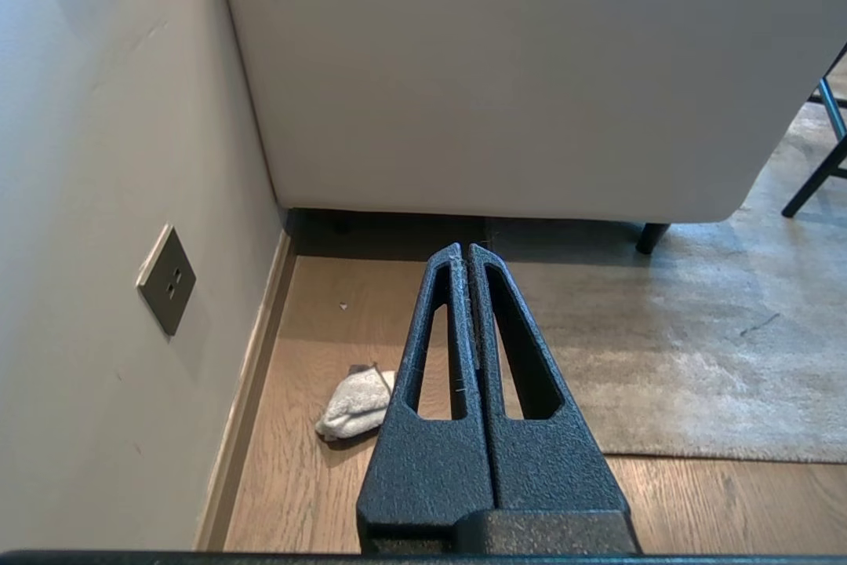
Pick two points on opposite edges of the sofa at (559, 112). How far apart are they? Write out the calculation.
Real size ≈ 82.6 cm
Opposite edges: (255, 112), (797, 112)
Size in pixels = 797 − 255 = 542 px
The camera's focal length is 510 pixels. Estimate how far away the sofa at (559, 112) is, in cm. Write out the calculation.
Distance from the camera = focal length × real size / size in pixels = 510 × 82.6 / 542 = 77.7 cm
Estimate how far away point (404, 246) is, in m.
1.088
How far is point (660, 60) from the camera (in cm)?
71.3
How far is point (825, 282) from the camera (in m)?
1.055
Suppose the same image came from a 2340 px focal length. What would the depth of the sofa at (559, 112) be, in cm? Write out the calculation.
Distance from the camera = focal length × real size / size in pixels = 2340 × 82.6 / 542 = 356.6 cm
